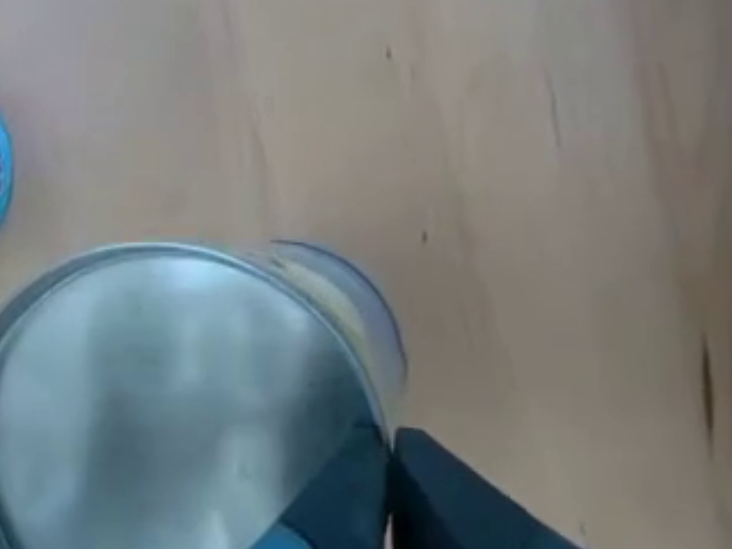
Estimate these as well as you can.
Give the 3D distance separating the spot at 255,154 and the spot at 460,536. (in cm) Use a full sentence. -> A string stretched from the spot at 255,154 to the spot at 460,536 would measure 13.5 cm.
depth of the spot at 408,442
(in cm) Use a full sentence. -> The camera is separated from the spot at 408,442 by 9.9 cm.
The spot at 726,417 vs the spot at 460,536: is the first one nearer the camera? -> no
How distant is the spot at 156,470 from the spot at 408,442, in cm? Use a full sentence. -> From the spot at 408,442 to the spot at 156,470 it is 4.3 cm.
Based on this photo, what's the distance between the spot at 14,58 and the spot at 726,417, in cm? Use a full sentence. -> Measured in 3D, the distance from the spot at 14,58 to the spot at 726,417 is 20.2 cm.
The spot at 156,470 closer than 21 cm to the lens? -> yes
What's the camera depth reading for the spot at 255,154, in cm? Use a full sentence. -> The distance between the lens and the spot at 255,154 is 18.8 cm.
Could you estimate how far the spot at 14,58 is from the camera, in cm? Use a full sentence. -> The distance between the camera and the spot at 14,58 comes out to 18.8 cm.
